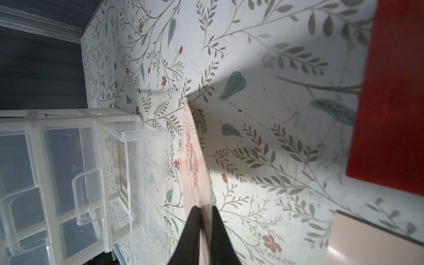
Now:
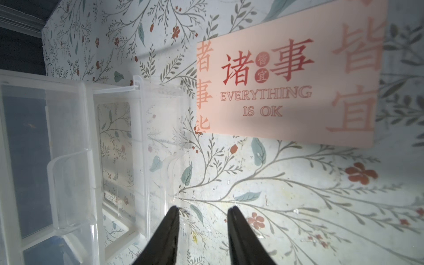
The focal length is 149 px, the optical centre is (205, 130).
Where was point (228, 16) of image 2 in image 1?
[196, 83]
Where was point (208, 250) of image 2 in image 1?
hidden
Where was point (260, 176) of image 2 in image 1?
hidden
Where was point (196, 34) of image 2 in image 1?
[176, 89]
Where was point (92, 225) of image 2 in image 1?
[102, 219]
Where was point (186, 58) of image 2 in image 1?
[170, 105]
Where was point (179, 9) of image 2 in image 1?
[166, 63]
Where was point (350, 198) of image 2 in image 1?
[264, 258]
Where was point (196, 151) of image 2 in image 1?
[175, 180]
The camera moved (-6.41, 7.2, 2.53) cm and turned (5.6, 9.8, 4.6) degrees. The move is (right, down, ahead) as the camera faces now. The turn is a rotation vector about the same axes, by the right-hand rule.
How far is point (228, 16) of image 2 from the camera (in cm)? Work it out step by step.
Match in image 1: (196, 83)
Lens distortion: small, but non-square pixels can throw off triangulation
Depth ~ 14.4 cm
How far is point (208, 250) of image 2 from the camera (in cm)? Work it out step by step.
Match in image 1: hidden, so can't triangulate
Depth ~ 18.2 cm
